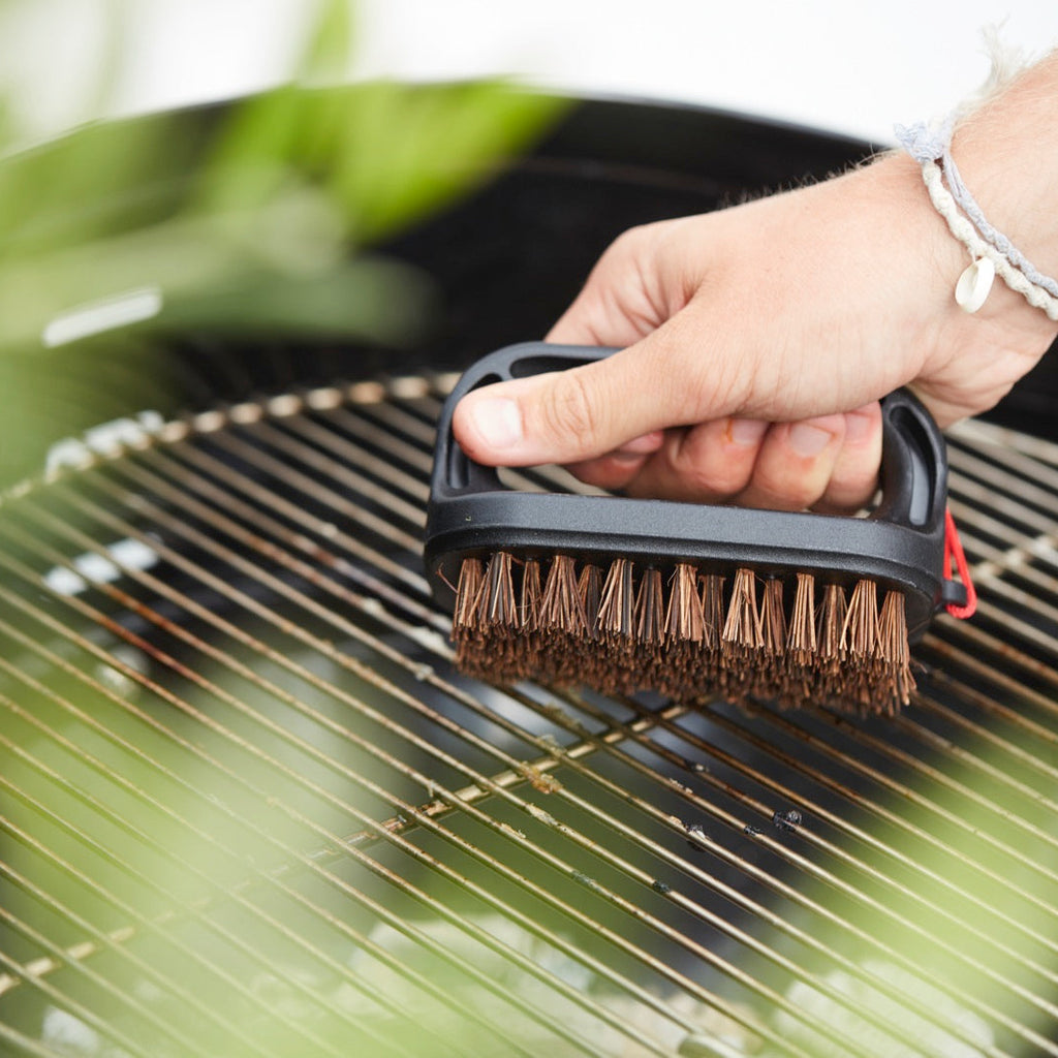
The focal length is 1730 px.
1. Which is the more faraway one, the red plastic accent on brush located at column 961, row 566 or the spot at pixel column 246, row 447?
The spot at pixel column 246, row 447.
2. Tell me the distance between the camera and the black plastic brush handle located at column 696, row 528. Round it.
It's about 0.44 meters away.
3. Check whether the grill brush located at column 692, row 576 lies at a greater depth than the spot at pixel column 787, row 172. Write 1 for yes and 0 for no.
0
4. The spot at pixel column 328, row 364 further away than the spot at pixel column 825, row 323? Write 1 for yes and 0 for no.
1
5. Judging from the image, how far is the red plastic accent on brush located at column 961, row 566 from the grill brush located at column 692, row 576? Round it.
About 0.09 meters, straight-line.
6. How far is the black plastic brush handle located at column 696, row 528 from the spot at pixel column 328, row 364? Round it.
They're about 0.23 meters apart.
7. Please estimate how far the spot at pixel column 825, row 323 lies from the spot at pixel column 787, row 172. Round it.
Roughly 0.13 meters.
